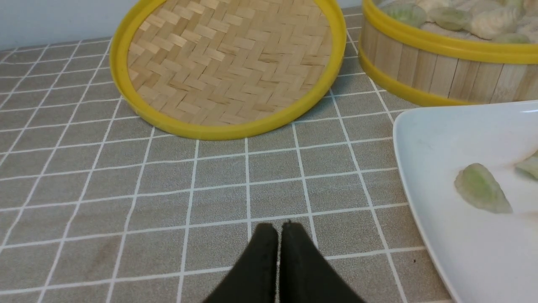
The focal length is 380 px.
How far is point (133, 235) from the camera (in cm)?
29.0
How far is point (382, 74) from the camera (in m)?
0.404
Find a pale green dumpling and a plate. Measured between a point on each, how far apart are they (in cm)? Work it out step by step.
Pale green dumpling: at (479, 190), depth ≈ 27.7 cm
Plate: at (481, 242), depth ≈ 25.7 cm
Difference in the image plane ≈ 3.5 cm
Depth difference = 27.7 - 25.7 = 2.0 cm
Distance = √(difference in the image plane² + depth difference²) = √(3.5² + 2.0²) = 4.0 cm
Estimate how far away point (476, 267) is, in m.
0.245
